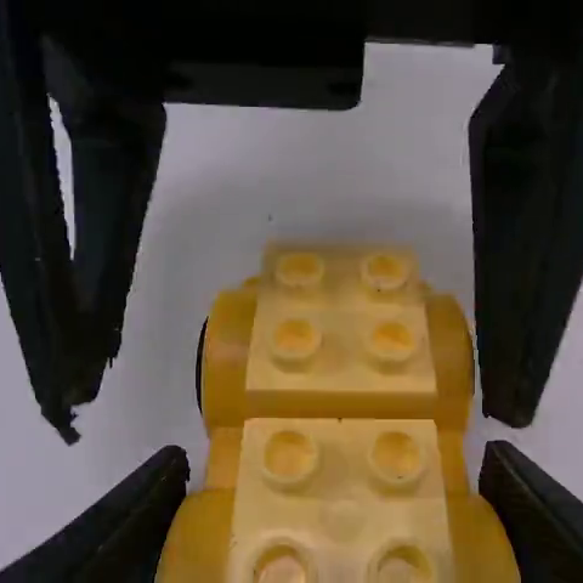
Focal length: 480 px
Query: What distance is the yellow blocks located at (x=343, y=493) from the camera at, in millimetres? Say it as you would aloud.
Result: Seventy millimetres.
